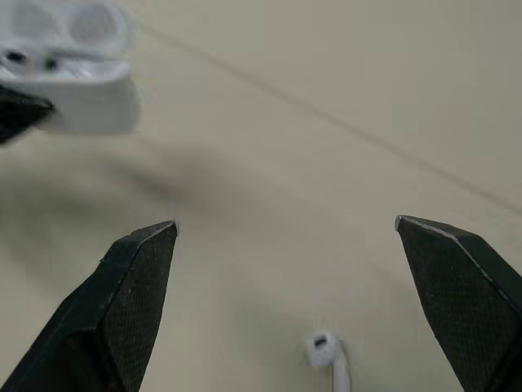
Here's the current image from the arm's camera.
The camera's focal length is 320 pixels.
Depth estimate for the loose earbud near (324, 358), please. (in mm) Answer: 141 mm
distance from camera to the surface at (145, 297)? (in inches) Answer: 2.9 in
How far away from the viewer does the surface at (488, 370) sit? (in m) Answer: 0.062 m
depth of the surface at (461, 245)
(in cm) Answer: 7.0 cm
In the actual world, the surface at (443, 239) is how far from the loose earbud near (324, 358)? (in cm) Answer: 9.1 cm
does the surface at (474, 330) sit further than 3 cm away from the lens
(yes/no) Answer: yes
